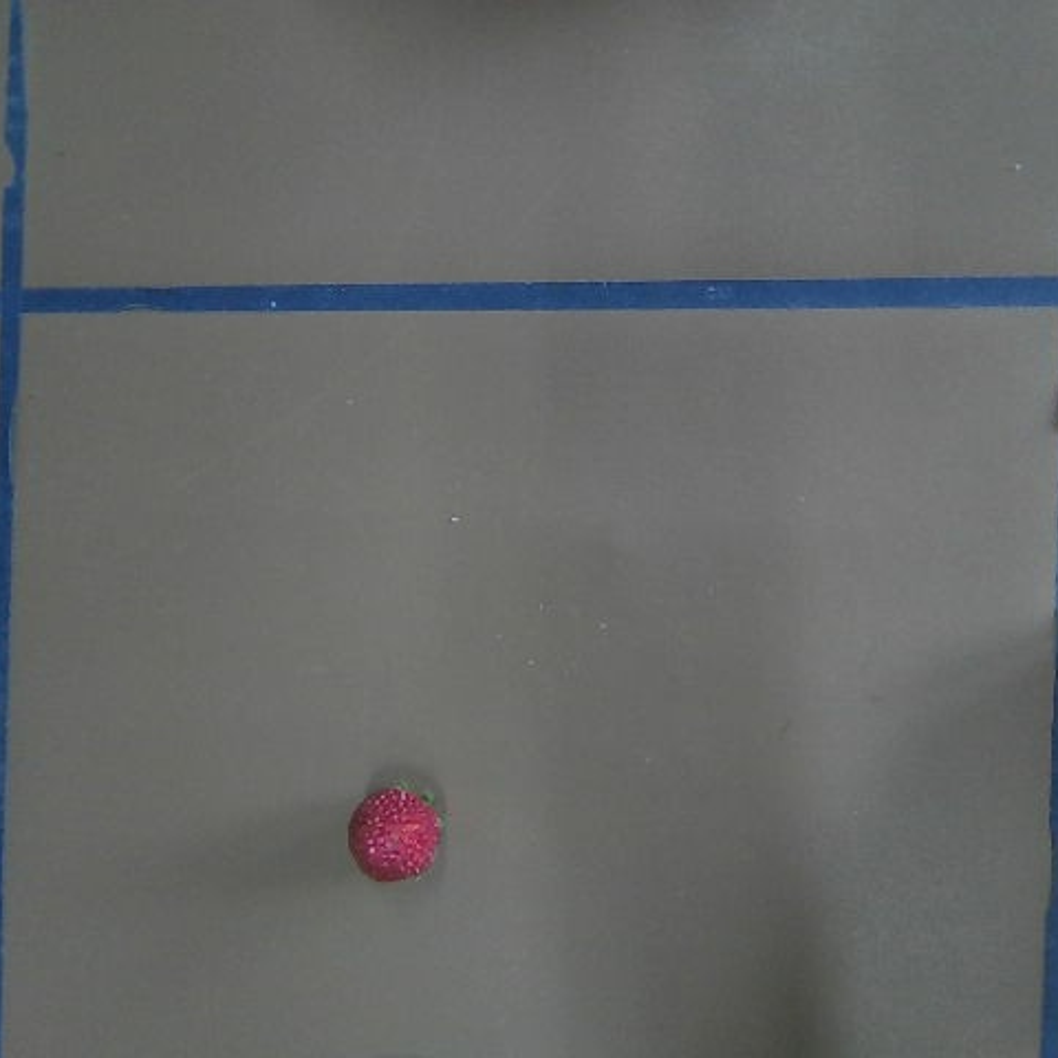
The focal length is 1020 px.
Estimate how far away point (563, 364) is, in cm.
36.6
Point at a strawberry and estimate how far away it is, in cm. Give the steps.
Location: (393, 832)
Edges: (394, 787), (394, 880)
Size in the image = 880 - 787 = 93 px
Physical size ~ 3.1 cm
Distance = focal length * physical size / size in the image = 1020 * 3.1 / 93 = 34.0 cm
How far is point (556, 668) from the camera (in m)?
0.367
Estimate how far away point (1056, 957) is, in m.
0.338
